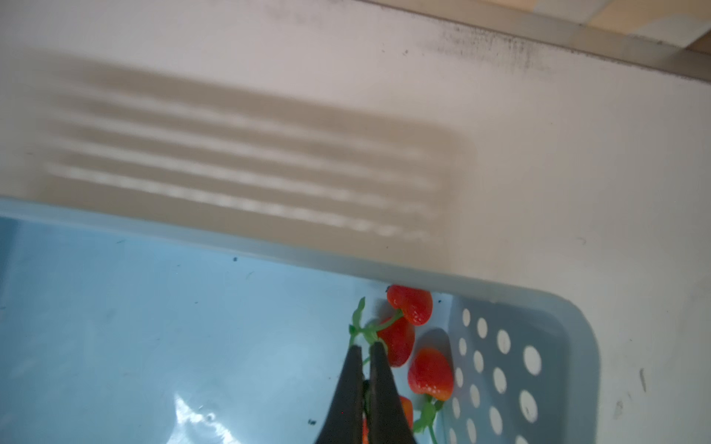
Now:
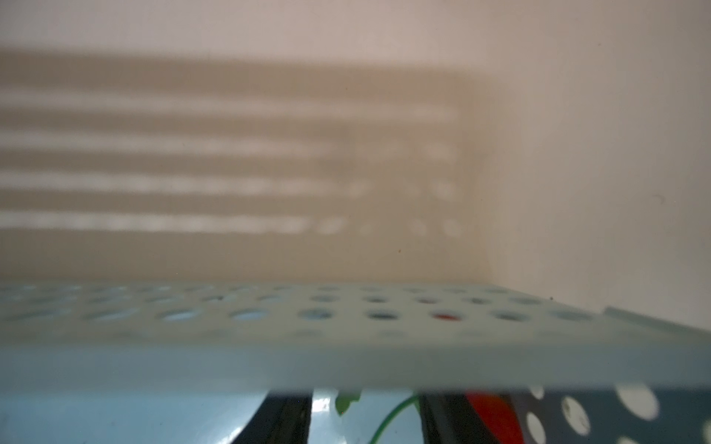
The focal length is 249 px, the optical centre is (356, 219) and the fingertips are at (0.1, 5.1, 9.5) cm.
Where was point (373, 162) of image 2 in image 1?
[373, 181]
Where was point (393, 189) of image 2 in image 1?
[385, 202]
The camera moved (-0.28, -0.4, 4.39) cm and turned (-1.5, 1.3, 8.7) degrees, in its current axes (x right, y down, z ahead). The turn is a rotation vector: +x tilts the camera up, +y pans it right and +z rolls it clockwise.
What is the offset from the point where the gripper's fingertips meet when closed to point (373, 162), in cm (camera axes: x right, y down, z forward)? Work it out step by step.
Same point in image 1: (373, 181)
Lens distortion: small, but non-square pixels can throw off triangulation
Estimated depth ≈ 11.8 cm
Right of the camera ≈ 0.8 cm
Down from the camera ≈ -2.5 cm
Offset = (right, down, depth) - fingertips = (0.8, -2.5, 11.8) - (0.1, 5.1, 9.5) = (0.7, -7.6, 2.3) cm
Would the fingertips close on that exact spot? no
